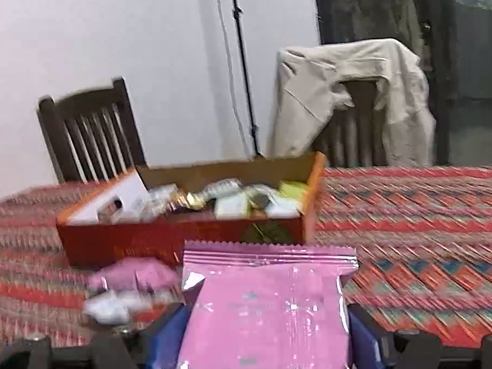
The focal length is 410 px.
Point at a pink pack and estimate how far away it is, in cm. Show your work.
Position in the image: (267, 340)
Opposite edges: (186, 330), (349, 336)
Span in pixels = sqrt((349 - 186)^2 + (336 - 330)^2) = 163 px
Physical span: about 4.6 cm
Distance from the camera = focal length * physical span / span in pixels = 410 * 4.6 / 163 = 11.6 cm
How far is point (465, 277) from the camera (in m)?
0.368
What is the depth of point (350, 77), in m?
1.244
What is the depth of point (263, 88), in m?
1.931
